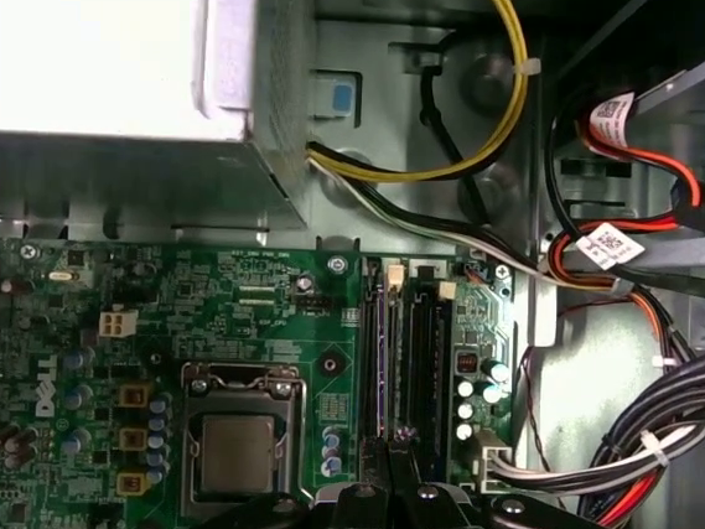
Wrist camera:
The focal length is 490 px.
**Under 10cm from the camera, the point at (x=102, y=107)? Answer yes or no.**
Yes

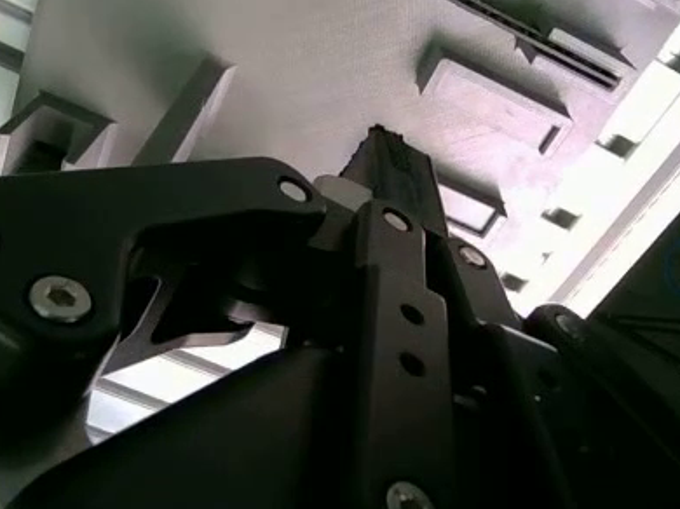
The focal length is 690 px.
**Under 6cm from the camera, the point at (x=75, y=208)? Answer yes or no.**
No

